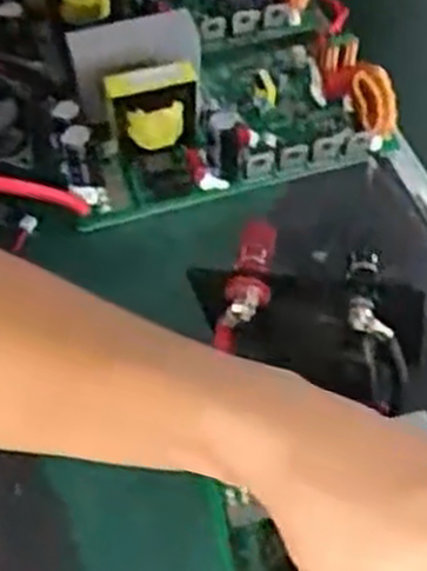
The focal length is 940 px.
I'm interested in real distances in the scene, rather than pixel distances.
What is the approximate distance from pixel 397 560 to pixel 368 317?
13.1 cm

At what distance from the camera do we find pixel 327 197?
0.531m

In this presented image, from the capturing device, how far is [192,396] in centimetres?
31.4

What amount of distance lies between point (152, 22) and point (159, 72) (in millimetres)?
36

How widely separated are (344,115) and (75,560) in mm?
296

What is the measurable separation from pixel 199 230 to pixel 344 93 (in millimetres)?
129

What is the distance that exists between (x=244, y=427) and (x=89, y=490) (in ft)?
0.485

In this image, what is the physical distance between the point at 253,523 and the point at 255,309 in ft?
0.319

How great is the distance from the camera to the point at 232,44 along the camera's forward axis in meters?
0.591

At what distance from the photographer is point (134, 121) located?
511 millimetres

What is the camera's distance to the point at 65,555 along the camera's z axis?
419 millimetres

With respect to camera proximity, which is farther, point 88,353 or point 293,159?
point 293,159

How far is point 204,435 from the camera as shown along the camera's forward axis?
0.314m

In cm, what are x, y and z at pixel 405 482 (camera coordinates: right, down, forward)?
(5.8, 5.9, 28.0)

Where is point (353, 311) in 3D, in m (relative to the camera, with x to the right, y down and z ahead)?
(0.058, 0.011, 0.386)

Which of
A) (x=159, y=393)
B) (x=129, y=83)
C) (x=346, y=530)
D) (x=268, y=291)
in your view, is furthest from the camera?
(x=129, y=83)

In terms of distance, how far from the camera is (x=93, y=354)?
330 millimetres

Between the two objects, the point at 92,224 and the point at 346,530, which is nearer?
the point at 346,530

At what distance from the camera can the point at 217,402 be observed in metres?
0.311

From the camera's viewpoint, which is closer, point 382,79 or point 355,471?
point 355,471

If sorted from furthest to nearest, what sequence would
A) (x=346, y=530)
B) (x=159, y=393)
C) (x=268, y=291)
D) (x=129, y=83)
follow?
(x=129, y=83) > (x=268, y=291) > (x=159, y=393) > (x=346, y=530)

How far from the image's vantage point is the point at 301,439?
0.977 ft

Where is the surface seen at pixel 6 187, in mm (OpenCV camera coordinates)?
(-105, -50, 489)
